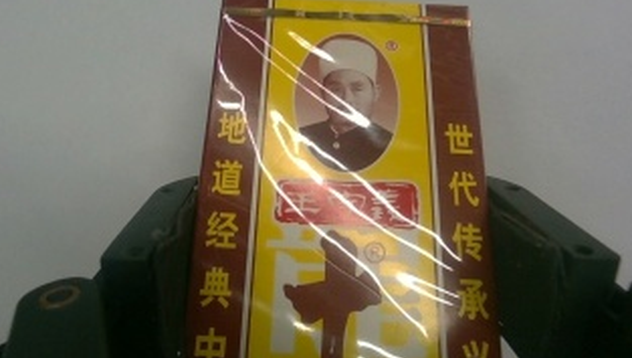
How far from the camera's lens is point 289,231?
0.269 ft

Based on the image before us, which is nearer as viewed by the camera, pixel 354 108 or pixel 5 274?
pixel 354 108

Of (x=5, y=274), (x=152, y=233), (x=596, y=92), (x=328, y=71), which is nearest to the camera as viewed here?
(x=152, y=233)

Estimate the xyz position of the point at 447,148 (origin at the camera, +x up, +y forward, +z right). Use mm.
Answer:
(6, 88, 26)

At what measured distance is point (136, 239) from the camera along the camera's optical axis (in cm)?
7.0

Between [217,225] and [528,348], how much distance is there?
58 millimetres

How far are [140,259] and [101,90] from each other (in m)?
0.096

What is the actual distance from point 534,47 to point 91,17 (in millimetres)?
151

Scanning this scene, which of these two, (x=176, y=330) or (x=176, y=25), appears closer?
(x=176, y=330)

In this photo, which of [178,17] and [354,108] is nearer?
[354,108]

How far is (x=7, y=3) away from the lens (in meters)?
0.152

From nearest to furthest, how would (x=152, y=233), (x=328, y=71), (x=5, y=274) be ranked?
(x=152, y=233)
(x=328, y=71)
(x=5, y=274)

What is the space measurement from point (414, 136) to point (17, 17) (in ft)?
0.482

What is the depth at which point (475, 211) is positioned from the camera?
8.5 cm

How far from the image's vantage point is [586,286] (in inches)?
2.64

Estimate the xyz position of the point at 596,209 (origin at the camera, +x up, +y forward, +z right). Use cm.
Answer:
(-0.9, 12.8, 8.0)

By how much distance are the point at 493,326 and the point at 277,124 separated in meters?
0.055

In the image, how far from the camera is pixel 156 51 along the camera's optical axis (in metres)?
0.145

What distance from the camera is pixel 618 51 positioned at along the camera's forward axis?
14.7 centimetres

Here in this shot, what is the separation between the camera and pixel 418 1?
0.506ft

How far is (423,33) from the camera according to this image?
96 mm

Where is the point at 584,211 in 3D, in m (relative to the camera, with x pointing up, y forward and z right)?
(-0.009, 0.127, 0.076)

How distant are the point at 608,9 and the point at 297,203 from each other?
0.460ft
